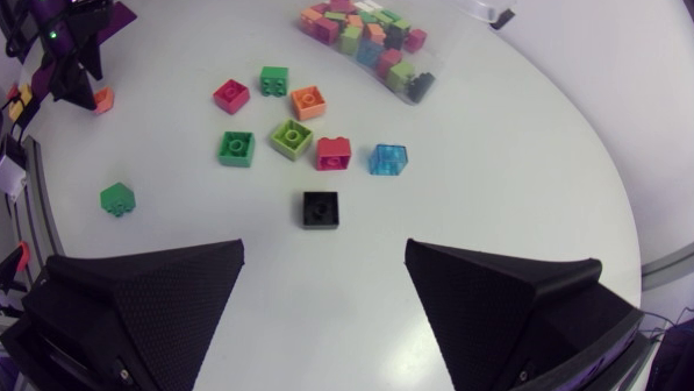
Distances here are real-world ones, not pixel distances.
Prompt: Tell me how far it is between the spot at pixel (249,204) and the spot at pixel (377,92). Reply in plain English.
Response: That's roughly 215 millimeters.

Prompt: For this image, is the camera closer to the spot at pixel (157,18) or not, when compared with the spot at pixel (249,204)?
Response: no

Prompt: distance from camera to the spot at pixel (508,242)? Reply in plain English.
Response: The camera is 280 millimeters from the spot at pixel (508,242).

Prompt: Which is farther away in this picture, the spot at pixel (546,121) or the spot at pixel (271,133)? Reply in plain English.
Response: The spot at pixel (546,121) is more distant.

